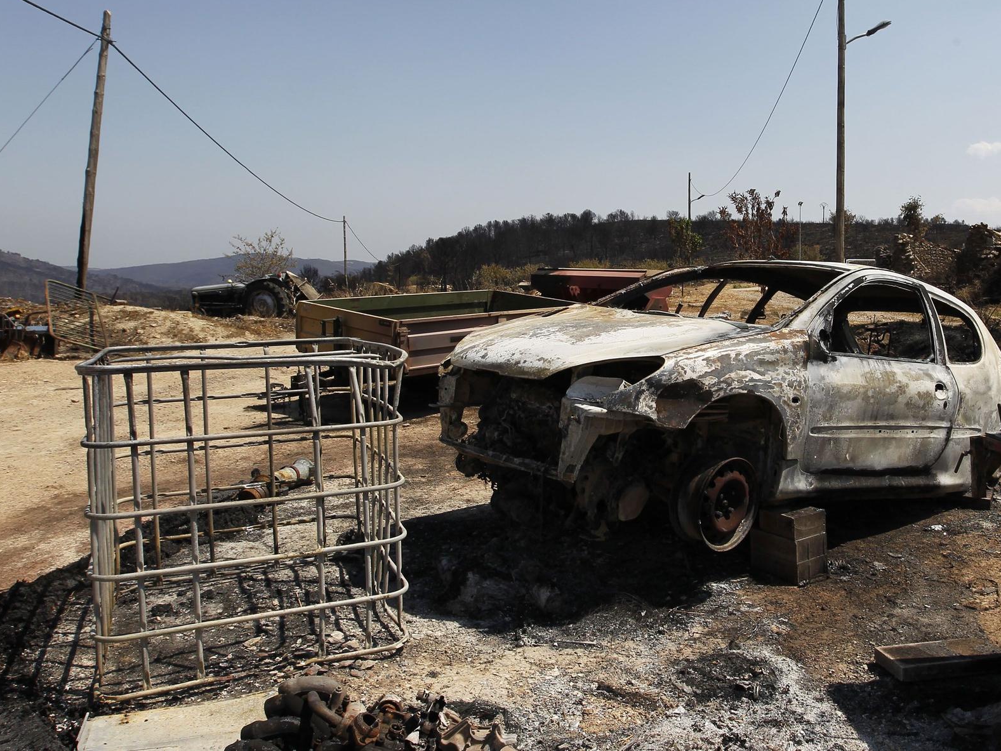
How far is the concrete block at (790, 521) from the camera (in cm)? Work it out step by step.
Edges: (756, 525), (826, 522)
Real size ≈ 39.5 cm
Apparent size = √((826 − 756)² + (525 − 522)²) = 70 px
Focal length ≈ 810 px
Distance from the camera = focal length × real size / apparent size = 810 × 39.5 / 70 = 457.1 cm
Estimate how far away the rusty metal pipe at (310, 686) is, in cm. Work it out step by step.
Edges: (279, 684), (341, 686)
Real size ≈ 22.9 cm
Apparent size = √((341 − 279)² + (686 − 684)²) = 62 px
Distance from the camera = focal length × real size / apparent size = 810 × 22.9 / 62 = 299.2 cm
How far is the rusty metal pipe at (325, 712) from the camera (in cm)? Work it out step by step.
Edges: (336, 691), (336, 734)
Real size ≈ 14.9 cm
Apparent size = 734 − 691 = 43 px
Distance from the camera = focal length × real size / apparent size = 810 × 14.9 / 43 = 280.7 cm
